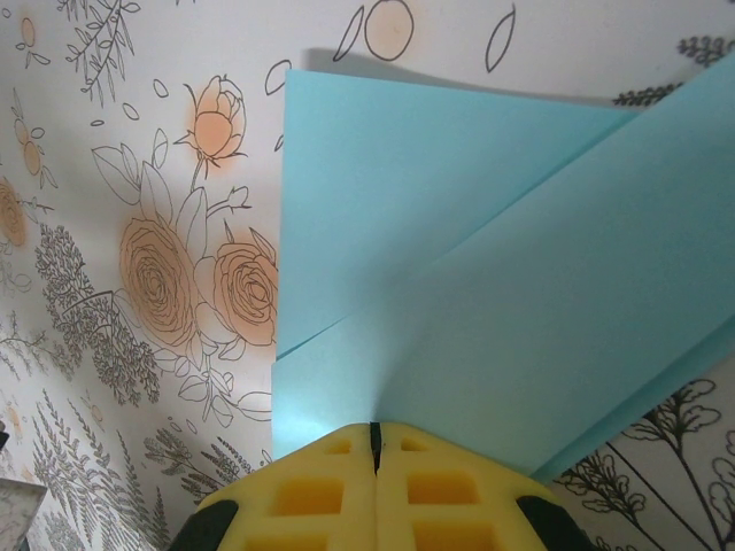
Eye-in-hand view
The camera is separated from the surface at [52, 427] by 8.8 in.
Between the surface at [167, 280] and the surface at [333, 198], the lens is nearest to the surface at [333, 198].
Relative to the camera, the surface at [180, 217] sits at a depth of 4.6 in.
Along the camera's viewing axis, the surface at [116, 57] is 4.5 in out.
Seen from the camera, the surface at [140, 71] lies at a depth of 4.3 in.
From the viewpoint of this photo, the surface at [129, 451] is 6.9 in away.
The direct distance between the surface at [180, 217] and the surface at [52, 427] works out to 7.1 in.
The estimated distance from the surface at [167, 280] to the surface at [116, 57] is 2.3 in.
